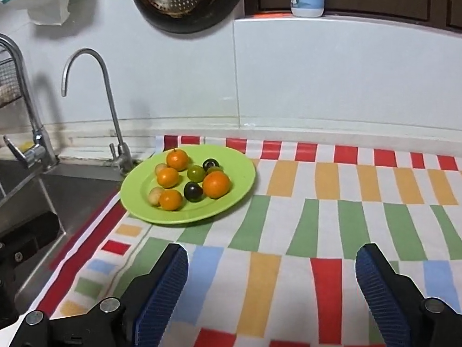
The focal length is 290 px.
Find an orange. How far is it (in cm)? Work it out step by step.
Pixel: (217, 184)
Edge pixels: (204, 191), (228, 177)
Size in the image = sqrt((228 - 204)^2 + (191 - 177)^2) = 28 px
Actual size: about 4.0 cm
Distance = focal length * actual size / size in the image = 290 * 4.0 / 28 = 41.4 cm
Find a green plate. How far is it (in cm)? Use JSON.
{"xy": [140, 182], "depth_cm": 43.9}
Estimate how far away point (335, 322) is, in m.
0.242
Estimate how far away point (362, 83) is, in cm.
47.4
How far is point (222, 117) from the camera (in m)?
0.546
